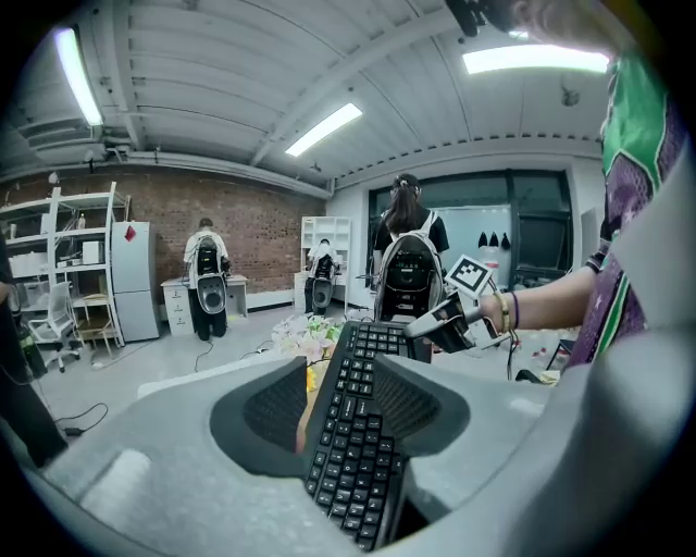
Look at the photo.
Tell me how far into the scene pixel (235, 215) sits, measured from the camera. It's about 249.0 cm away.
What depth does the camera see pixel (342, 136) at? Maybe 200.3 cm.
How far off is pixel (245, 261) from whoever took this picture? Depth: 272.6 cm.
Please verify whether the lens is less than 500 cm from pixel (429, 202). yes
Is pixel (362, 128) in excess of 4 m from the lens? no
